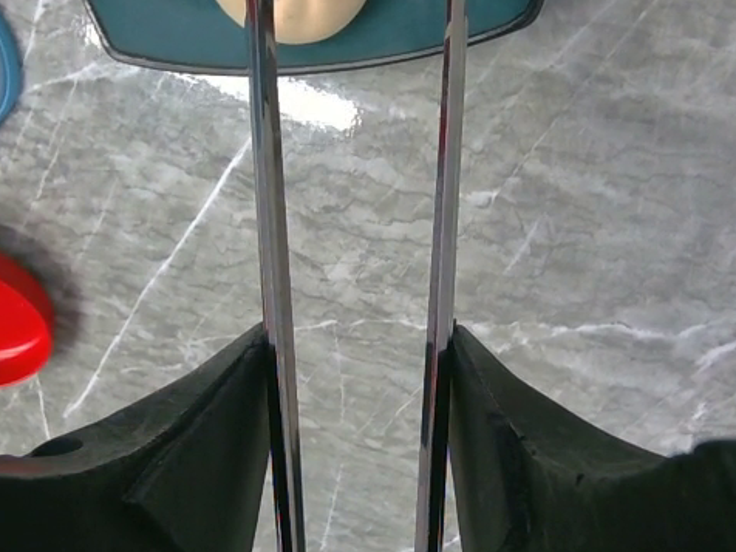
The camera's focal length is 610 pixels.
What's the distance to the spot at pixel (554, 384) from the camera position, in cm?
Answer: It's roughly 28.9 cm from the lens.
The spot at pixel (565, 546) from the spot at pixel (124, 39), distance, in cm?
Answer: It comes to 24.2 cm.
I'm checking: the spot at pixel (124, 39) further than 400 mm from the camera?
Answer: no
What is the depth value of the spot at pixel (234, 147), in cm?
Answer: Close to 27.2 cm.
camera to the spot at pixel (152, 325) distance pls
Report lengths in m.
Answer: That's 0.344 m.
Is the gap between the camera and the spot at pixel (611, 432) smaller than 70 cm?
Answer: yes
